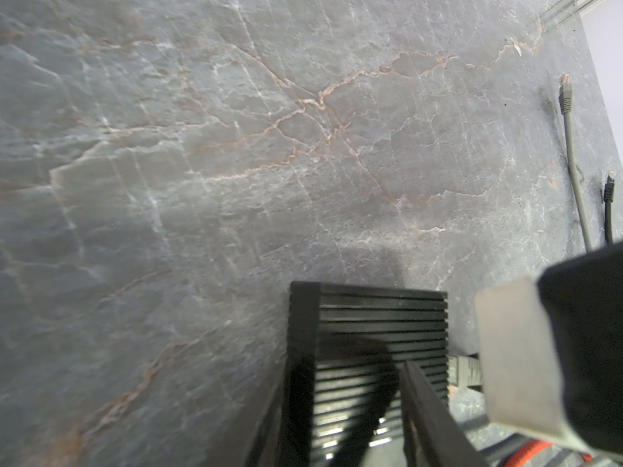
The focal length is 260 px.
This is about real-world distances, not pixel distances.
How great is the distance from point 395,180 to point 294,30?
0.295 feet

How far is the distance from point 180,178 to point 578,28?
653 mm

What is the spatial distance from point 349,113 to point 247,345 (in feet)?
0.384

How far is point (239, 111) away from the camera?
0.116 metres

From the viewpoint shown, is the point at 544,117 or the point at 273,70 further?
the point at 544,117

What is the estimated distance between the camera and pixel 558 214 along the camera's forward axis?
9.47 inches

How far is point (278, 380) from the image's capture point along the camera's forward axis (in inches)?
3.28

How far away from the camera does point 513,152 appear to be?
0.712 ft

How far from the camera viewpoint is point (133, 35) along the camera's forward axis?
103 mm

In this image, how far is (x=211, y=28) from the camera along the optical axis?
0.116m

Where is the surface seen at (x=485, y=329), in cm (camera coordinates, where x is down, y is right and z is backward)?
(2.3, 4.5, -6.3)

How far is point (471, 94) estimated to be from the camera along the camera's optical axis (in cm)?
20.0

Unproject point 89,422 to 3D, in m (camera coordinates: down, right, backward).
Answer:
(0.050, -0.062, -0.083)

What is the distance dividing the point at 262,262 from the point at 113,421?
6.1cm

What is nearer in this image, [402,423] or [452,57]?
[402,423]

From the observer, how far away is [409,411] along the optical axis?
8.1cm

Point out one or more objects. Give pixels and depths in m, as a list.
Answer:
- switch (366, 320): 0.092 m

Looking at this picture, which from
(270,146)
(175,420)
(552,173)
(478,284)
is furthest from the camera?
(552,173)
